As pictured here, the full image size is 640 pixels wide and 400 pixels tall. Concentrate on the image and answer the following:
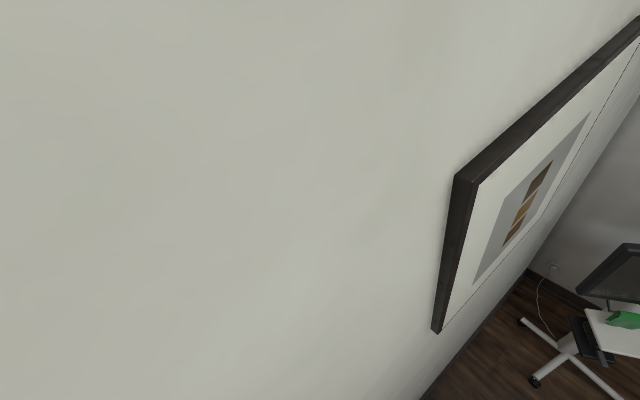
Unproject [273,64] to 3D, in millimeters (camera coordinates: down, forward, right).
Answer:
(-59, 100, -20)

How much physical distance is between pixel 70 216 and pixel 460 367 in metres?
2.417

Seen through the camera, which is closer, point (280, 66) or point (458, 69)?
point (280, 66)

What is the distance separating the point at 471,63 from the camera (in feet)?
0.604

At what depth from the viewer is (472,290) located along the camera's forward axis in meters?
0.590

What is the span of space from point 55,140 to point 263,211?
3.24 inches

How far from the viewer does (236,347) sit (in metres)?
0.174

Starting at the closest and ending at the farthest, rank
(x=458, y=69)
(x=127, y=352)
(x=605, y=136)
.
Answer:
(x=127, y=352), (x=458, y=69), (x=605, y=136)

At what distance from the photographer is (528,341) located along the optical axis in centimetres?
177.1

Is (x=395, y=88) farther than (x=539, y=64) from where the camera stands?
No

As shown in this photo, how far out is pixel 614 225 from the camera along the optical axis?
134.5cm

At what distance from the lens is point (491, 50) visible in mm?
192

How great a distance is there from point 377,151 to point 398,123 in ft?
0.082

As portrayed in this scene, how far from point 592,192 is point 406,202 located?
186.1 centimetres

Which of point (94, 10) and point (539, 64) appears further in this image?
point (539, 64)

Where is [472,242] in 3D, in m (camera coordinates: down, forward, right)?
(0.066, 0.359, 0.237)

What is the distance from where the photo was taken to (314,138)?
0.130m

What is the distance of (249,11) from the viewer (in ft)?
0.286

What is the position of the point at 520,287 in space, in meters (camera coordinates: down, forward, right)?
(0.769, 2.033, 1.762)

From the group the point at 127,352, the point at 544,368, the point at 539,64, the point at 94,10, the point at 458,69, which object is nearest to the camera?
the point at 94,10

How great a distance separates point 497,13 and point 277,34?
18.5 cm

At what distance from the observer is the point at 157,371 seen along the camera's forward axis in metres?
0.140

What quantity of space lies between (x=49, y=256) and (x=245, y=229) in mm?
74
